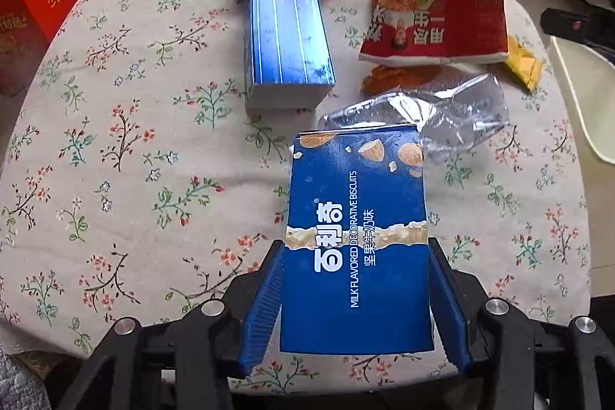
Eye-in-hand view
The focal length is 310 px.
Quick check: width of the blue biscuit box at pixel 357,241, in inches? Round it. Looks like 2 in.
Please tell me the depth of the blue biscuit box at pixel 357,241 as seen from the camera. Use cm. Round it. Around 11 cm.
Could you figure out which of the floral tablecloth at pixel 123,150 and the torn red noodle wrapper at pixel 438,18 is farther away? Looks like the torn red noodle wrapper.
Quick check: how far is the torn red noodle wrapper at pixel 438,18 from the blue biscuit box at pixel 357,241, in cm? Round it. About 23 cm.
